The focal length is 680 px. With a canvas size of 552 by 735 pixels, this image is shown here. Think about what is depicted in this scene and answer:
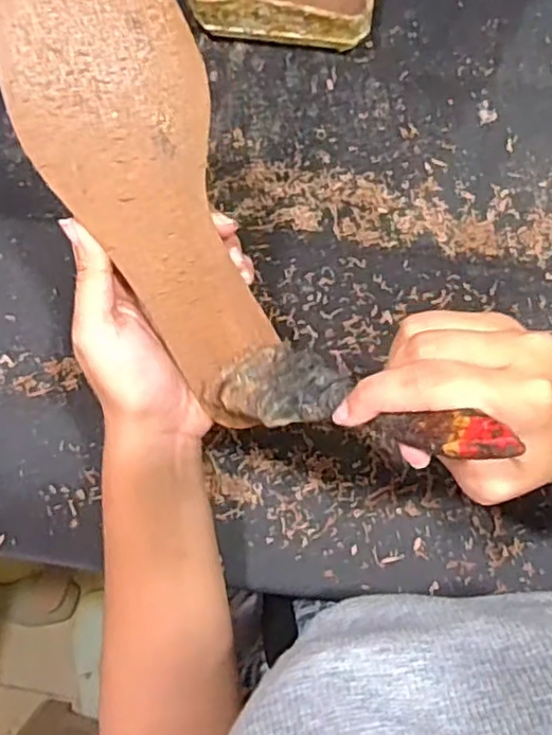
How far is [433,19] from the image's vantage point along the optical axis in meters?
0.487

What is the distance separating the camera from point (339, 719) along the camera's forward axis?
0.263m

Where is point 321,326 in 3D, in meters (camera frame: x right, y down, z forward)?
(0.032, -0.029, 0.459)

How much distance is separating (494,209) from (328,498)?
0.241m

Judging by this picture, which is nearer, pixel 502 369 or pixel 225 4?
pixel 502 369

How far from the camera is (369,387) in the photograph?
0.845 ft

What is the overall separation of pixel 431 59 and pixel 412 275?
0.167 metres

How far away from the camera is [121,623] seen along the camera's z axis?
0.360 meters

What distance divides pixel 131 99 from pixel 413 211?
249mm

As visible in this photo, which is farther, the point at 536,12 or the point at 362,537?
the point at 536,12

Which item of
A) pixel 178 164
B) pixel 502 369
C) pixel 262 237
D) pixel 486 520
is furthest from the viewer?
pixel 262 237

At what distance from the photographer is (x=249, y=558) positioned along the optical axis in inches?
17.37

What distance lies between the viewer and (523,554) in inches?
16.86

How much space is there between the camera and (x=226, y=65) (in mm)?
495

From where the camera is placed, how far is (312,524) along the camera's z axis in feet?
1.444

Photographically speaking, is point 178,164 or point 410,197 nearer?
point 178,164

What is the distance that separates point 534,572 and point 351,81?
0.363 m

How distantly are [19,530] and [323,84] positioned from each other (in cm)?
37.3

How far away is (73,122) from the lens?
296 millimetres

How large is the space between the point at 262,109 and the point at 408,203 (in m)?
0.131

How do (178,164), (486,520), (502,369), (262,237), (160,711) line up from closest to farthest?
(502,369)
(178,164)
(160,711)
(486,520)
(262,237)

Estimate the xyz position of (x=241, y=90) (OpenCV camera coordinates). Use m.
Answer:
(-0.025, -0.208, 0.500)

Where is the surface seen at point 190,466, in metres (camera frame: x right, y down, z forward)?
(-0.042, 0.048, 0.349)
